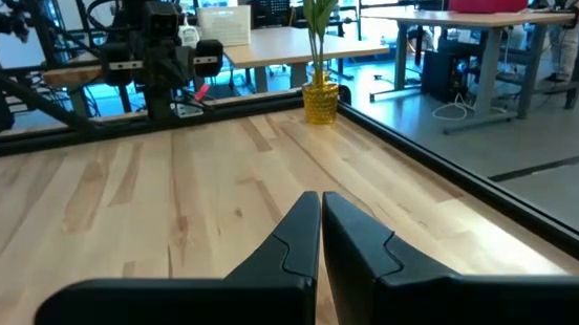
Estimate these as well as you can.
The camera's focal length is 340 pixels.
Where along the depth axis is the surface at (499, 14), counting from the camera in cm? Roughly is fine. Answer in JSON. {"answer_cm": 259}
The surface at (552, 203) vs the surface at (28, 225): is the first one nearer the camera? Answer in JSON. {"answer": false}
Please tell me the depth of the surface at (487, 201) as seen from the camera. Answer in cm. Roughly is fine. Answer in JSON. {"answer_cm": 40}
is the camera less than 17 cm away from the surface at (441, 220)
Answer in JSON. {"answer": false}
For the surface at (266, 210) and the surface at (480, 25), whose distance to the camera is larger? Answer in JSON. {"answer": "surface at (480, 25)"}
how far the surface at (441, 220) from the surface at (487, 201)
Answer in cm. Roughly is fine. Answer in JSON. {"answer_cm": 7}
